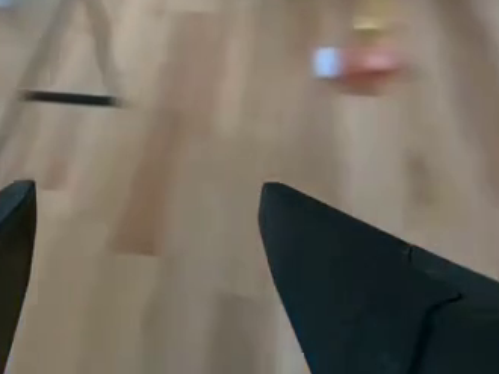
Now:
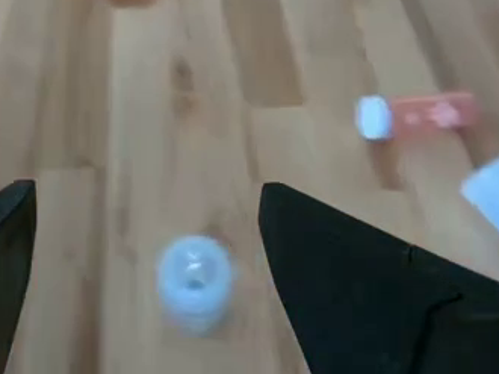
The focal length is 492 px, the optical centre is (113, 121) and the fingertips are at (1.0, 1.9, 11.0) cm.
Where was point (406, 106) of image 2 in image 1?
out of view
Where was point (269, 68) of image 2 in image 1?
out of view
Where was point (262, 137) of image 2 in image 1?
out of view
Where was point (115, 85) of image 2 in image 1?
[349, 169]
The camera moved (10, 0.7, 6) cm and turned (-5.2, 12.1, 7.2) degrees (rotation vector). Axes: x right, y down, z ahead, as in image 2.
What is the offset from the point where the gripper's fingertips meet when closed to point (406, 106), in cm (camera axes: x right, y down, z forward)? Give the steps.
Same point in image 1: out of view, so can't triangulate
Depth ≈ 30.5 cm
Right of the camera = (x - centre x) * depth / focal length = (406 - 113) * 30.5 / 492 = 18.2 cm
Down from the camera = (y - centre y) * depth / focal length = (106 - 121) * 30.5 / 492 = -0.9 cm
Offset = (right, down, depth) - fingertips = (18.2, -0.9, 30.5) - (1.0, 1.9, 11.0) = (17.2, -2.8, 19.5) cm
If I closed now, would that point be between the fingertips? no
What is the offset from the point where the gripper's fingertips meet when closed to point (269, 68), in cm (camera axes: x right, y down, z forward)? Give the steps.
Same point in image 1: out of view, so can't triangulate
Depth ≈ 34.8 cm
Right of the camera = (x - centre x) * depth / focal length = (269 - 113) * 34.8 / 492 = 11.0 cm
Down from the camera = (y - centre y) * depth / focal length = (68 - 121) * 34.8 / 492 = -3.7 cm
Offset = (right, down, depth) - fingertips = (11.0, -3.7, 34.8) - (1.0, 1.9, 11.0) = (10.0, -5.6, 23.8) cm
If I closed now, would that point be between the fingertips? no
